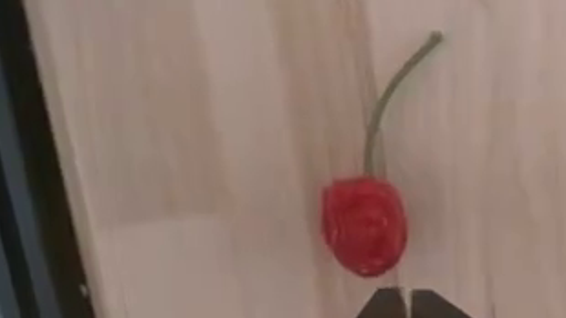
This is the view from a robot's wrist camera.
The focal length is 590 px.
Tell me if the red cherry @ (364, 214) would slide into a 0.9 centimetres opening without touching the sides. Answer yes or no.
no
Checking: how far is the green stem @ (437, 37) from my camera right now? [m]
~0.159 metres
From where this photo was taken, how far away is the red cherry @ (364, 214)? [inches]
~6.1 inches
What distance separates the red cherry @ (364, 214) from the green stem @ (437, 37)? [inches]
~2.0 inches
